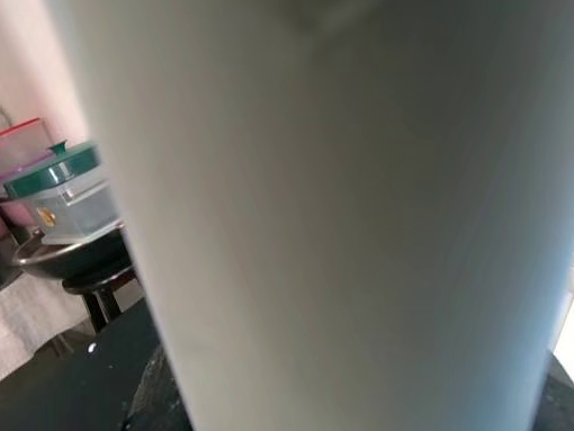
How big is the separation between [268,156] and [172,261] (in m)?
0.017

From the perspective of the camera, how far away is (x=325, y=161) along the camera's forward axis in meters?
0.043

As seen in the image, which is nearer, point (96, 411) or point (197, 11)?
point (197, 11)

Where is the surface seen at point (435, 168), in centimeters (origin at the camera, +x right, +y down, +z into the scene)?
(1.4, -0.5, 4.4)

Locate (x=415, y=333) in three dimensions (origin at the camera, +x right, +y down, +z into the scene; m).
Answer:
(0.014, 0.013, 0.052)

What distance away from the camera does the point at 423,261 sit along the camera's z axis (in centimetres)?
4.8

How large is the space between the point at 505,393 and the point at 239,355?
0.036 meters

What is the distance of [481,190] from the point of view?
4.5cm

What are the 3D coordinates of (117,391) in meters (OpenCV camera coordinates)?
(-0.024, 0.024, 0.065)

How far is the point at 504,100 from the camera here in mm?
41

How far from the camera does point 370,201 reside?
0.148ft

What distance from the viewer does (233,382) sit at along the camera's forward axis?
56 millimetres

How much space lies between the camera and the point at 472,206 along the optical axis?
0.046 meters

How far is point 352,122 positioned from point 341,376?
0.097 feet

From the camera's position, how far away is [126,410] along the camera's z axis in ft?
0.206

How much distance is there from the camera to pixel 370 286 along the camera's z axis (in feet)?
0.158

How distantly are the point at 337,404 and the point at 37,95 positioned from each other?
940 mm
